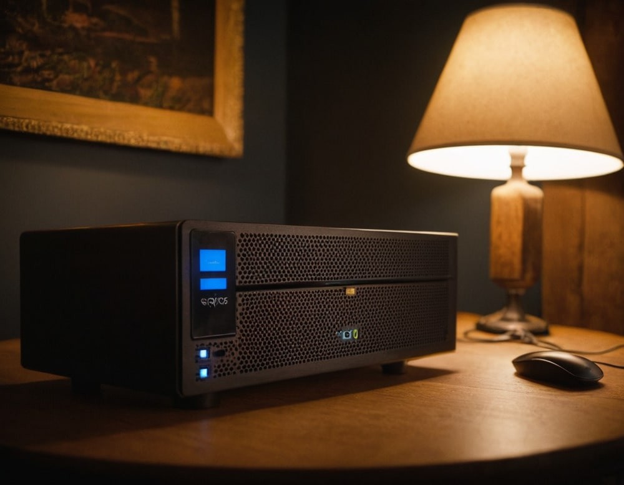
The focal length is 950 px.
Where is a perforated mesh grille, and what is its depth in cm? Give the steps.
Position in the image: (323, 323)
Edges: (207, 343), (447, 306)
Apparent span = sqrt((447 - 207)^2 + (343 - 306)^2) = 243 px
Actual span: about 26.1 cm
Depth = focal length * actual span / apparent span = 950 * 26.1 / 243 = 102.0 cm
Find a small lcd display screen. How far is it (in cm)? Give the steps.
Position in the image: (212, 283)
Edges: (212, 230), (213, 335)
Apparent span = sqrt((213 - 212)^2 + (335 - 230)^2) = 105 px
Actual span: about 10.1 cm
Depth = focal length * actual span / apparent span = 950 * 10.1 / 105 = 91.4 cm
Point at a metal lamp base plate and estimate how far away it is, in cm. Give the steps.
Position in the image: (511, 323)
Edges: (477, 322), (547, 326)
Apparent span = sqrt((547 - 477)^2 + (326 - 322)^2) = 70 px
Actual span: about 10.6 cm
Depth = focal length * actual span / apparent span = 950 * 10.6 / 70 = 143.9 cm
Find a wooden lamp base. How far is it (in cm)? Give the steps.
Position in the image: (515, 248)
Edges: (511, 329), (519, 147)
Apparent span = sqrt((519 - 511)^2 + (329 - 147)^2) = 182 px
Actual span: about 27.4 cm
Depth = focal length * actual span / apparent span = 950 * 27.4 / 182 = 143.0 cm
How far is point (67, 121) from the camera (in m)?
1.560
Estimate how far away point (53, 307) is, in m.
1.001
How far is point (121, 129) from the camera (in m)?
1.637
